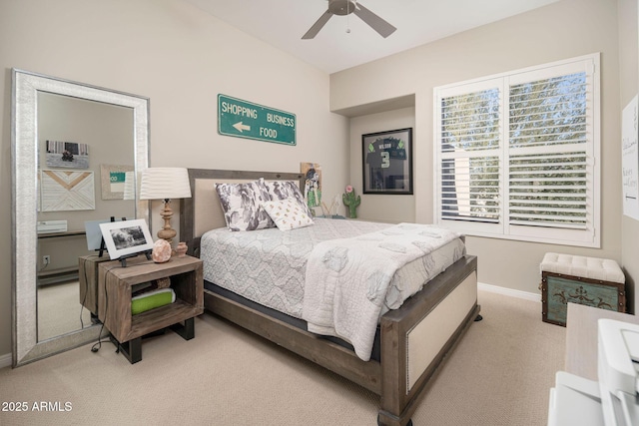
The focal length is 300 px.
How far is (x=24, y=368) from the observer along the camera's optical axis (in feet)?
6.31

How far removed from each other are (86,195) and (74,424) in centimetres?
151

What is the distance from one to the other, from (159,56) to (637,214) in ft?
12.6

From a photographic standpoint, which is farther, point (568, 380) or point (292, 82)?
point (292, 82)

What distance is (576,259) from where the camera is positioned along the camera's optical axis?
2.64 meters

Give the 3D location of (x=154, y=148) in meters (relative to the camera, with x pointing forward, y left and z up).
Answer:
(2.66, 1.48, 0.58)

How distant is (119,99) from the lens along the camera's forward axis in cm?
241

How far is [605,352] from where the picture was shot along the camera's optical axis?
646mm

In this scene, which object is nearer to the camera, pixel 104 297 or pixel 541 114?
pixel 104 297

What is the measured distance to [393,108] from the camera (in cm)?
450

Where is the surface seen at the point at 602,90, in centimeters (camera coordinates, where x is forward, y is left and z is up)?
(264, -251, 109)

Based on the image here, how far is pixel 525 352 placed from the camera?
2072 mm

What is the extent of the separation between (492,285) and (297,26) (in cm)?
358

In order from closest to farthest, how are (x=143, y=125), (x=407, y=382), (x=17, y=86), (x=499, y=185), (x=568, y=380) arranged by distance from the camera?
(x=568, y=380)
(x=407, y=382)
(x=17, y=86)
(x=143, y=125)
(x=499, y=185)

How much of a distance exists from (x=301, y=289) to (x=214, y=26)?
2.88 m

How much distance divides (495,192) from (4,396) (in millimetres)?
4193

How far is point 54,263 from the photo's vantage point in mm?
2105

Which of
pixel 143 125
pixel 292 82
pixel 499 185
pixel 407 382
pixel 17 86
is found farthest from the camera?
pixel 292 82

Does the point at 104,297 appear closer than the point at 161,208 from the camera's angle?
Yes

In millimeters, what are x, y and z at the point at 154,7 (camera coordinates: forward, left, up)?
(2619, 1455, 1811)

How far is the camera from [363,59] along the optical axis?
4.07 metres

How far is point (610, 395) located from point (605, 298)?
7.99ft

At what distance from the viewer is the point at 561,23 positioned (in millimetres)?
2811
